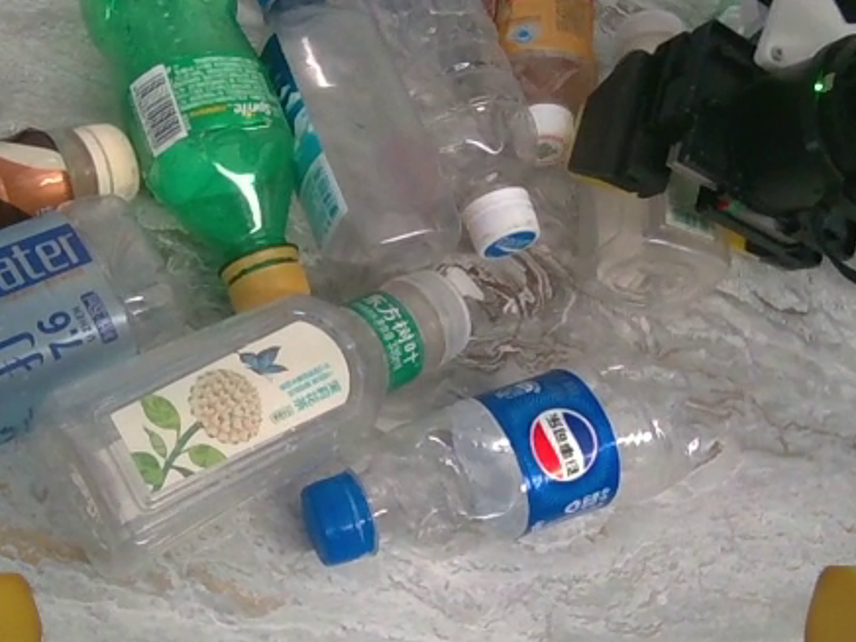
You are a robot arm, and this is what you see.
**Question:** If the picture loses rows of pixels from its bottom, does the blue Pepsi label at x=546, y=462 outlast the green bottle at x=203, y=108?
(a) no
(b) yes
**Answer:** a

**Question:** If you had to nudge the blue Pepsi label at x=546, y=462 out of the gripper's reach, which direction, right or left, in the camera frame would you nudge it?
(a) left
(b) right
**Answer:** b

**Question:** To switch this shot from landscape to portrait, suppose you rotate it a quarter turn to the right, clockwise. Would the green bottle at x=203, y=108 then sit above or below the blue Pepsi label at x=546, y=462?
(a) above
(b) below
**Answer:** a

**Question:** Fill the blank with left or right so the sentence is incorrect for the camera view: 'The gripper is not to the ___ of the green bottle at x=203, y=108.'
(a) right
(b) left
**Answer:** a

